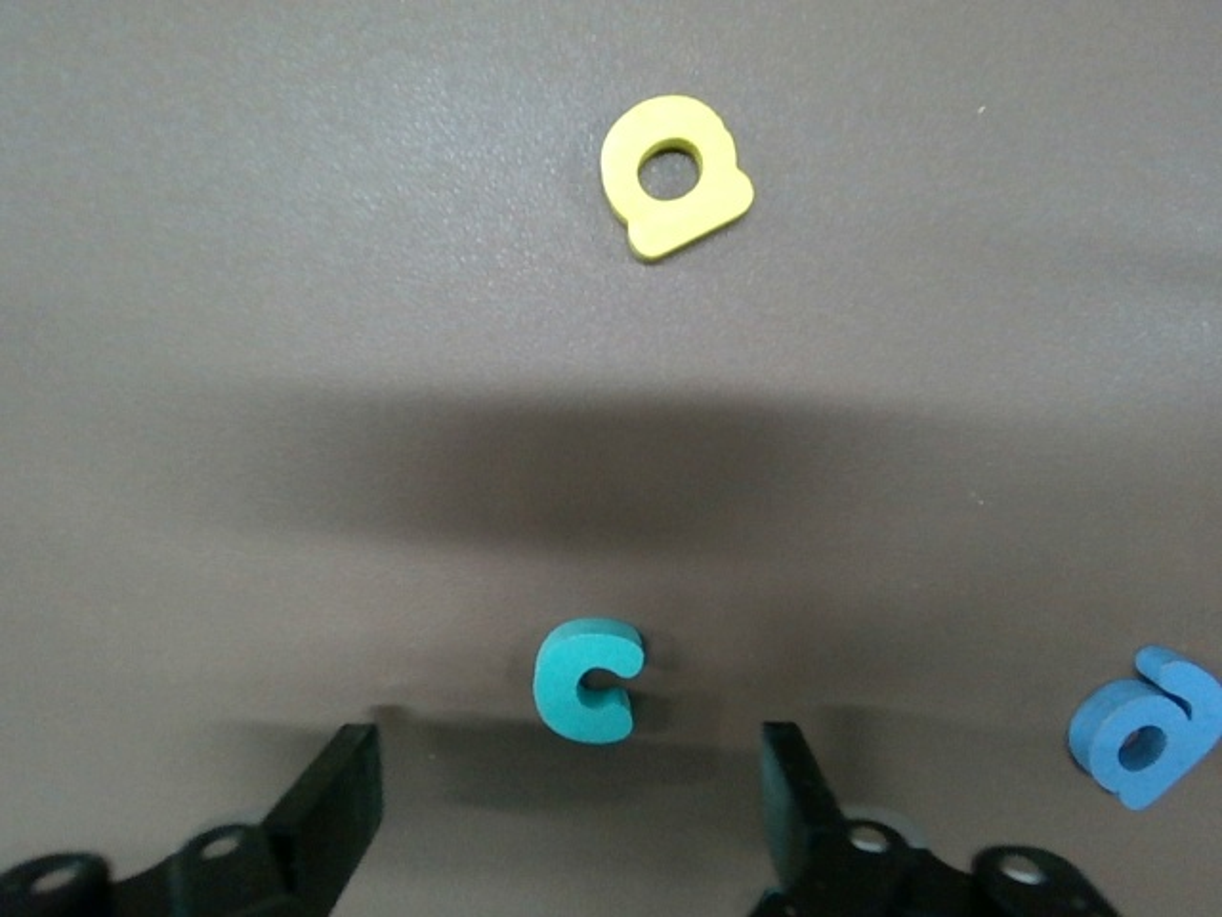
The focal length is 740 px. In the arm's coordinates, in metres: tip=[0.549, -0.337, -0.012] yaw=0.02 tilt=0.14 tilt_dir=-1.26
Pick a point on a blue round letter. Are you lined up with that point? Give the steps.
Blue round letter: pixel (1146, 726)
Where the gripper would land: (570, 746)
Gap right in the picture ≈ 0.128 m
Gap up in the picture ≈ 0.000 m
Picture right, in the arm's axes = (cos(yaw), sin(yaw)) = (cos(0.02), sin(0.02)) = (1.000, 0.020)
Picture up, in the arm's axes = (-sin(yaw), cos(yaw)) = (-0.020, 1.000)
Move = gap right · picture right + gap up · picture up = 0.128 · (1.000, 0.020) + 0.000 · (-0.020, 1.000) = (0.128, 0.003) m
Target = tip + move = (0.549, -0.337) + (0.128, 0.003) = (0.677, -0.334) m
Length of the move = √(0.128² + 0.003²) = 0.128 m
Lined up (within 0.02 m)? 0.128 ≥ 0.02, so no
